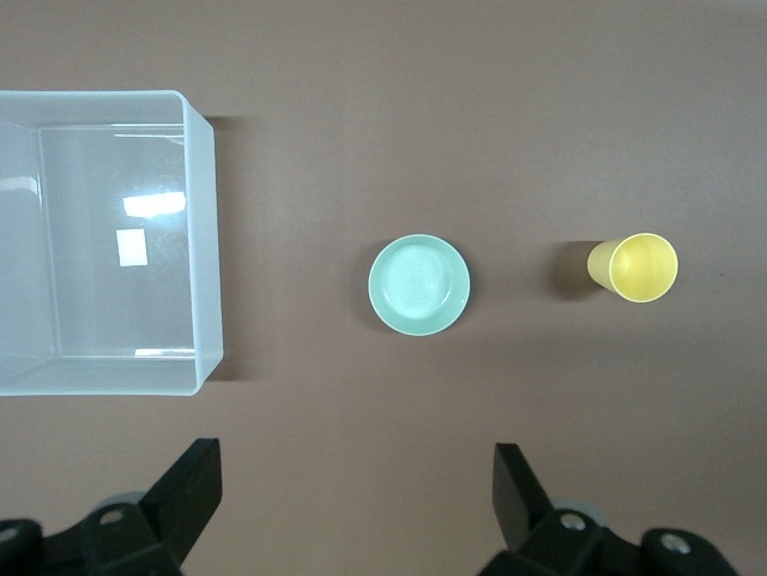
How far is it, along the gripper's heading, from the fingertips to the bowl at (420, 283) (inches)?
17.0 inches

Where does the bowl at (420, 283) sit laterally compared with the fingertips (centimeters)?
5.1 centimeters right

